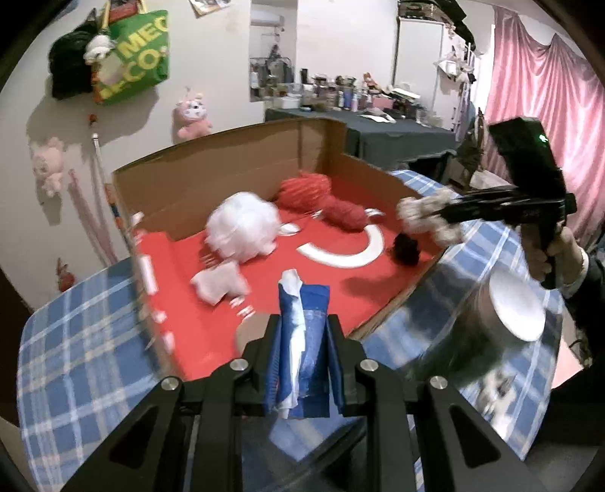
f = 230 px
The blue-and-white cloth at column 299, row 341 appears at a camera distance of 4.1 in.
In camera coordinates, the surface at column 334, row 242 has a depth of 12.5 in.
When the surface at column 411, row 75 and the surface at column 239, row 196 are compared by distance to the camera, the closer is the surface at column 239, row 196.
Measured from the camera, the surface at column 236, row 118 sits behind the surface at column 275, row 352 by 38.9 in.
